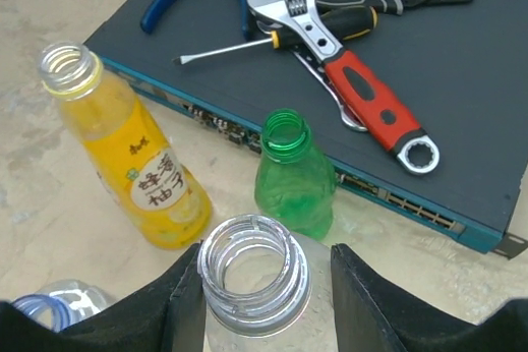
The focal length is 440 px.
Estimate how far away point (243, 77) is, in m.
0.43
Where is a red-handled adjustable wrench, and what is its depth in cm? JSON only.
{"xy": [284, 7], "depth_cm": 42.3}
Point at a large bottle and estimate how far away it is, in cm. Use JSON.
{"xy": [155, 189], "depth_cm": 30.0}
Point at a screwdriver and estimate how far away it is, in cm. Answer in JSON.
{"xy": [350, 21], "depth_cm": 41.9}
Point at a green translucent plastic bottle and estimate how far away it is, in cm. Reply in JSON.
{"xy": [296, 177], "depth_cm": 28.3}
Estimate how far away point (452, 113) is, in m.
0.39
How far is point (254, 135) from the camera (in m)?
0.41
